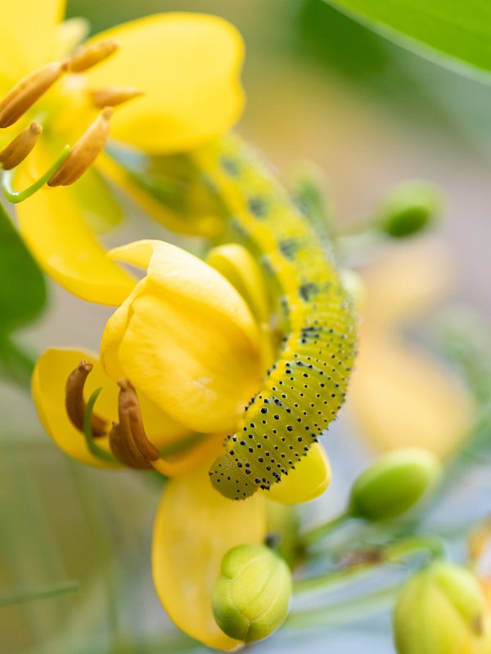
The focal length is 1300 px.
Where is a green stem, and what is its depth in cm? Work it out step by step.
Pixel: (372, 563)
Opposite edges: (294, 591), (441, 540)
Size in the image = √((441 − 294)² + (591 − 540)²) = 156 px
Real size ≈ 1.5 cm
Distance = focal length × real size / size in the image = 1300 × 1.5 / 156 = 12.5 cm
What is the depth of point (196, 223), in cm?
14.0
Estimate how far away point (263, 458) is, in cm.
10.6
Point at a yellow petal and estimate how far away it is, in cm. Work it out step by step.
Pixel: (184, 339)
Opposite edges: (137, 243), (228, 431)
Size in the image = √((228 − 137)² + (431 − 243)²) = 209 px
Real size ≈ 1.7 cm
Distance = focal length × real size / size in the image = 1300 × 1.7 / 209 = 10.6 cm
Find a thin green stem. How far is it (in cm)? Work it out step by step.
Pixel: (344, 610)
Opposite edges: (285, 625), (398, 593)
Size in the image = √((398 − 285)² + (625 − 593)²) = 117 px
Real size ≈ 1.2 cm
Distance = focal length × real size / size in the image = 1300 × 1.2 / 117 = 13.3 cm
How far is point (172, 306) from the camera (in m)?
0.11
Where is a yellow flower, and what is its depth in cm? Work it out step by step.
Pixel: (177, 414)
Opposite edges: (150, 240), (209, 646)
Size in the image = √((209 − 150)² + (646 − 240)²) = 410 px
Real size ≈ 3.5 cm
Distance = focal length × real size / size in the image = 1300 × 3.5 / 410 = 11.1 cm
